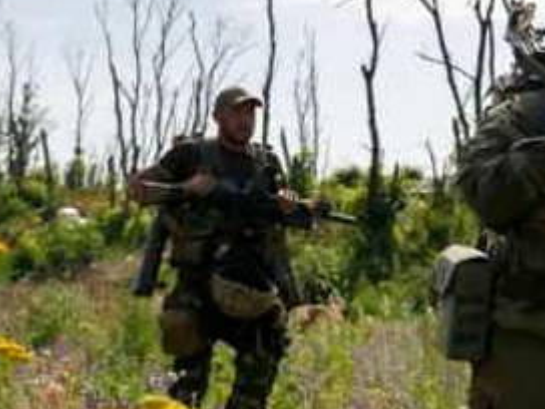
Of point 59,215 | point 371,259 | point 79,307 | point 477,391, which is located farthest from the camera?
point 59,215

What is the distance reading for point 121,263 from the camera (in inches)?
1105

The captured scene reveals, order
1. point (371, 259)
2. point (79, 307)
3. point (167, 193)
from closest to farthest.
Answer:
1. point (167, 193)
2. point (79, 307)
3. point (371, 259)

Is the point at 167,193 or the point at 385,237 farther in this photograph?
the point at 385,237

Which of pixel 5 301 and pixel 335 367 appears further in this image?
pixel 5 301

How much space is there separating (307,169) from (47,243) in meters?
5.95

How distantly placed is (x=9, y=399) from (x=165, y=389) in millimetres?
779

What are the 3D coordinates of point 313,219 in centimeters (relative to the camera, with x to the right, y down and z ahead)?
(19, 7, 659)

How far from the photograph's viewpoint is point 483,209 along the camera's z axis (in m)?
4.11

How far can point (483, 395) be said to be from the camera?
4.32 meters

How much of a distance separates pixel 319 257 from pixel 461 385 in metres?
16.4

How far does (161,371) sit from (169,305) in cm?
185

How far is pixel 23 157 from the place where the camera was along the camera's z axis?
53.9 meters

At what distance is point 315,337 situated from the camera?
965 centimetres

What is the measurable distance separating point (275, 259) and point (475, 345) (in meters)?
2.39

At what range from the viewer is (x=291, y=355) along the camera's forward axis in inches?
344

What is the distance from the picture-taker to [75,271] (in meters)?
28.0

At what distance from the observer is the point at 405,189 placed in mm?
27235

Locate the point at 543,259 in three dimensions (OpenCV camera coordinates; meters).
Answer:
(0.79, 0.16, 4.16)

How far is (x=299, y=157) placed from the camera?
103 ft

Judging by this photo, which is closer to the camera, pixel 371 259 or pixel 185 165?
pixel 185 165

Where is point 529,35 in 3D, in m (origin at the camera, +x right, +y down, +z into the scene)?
(0.81, -0.53, 4.52)

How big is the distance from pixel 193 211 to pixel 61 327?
6.90 m
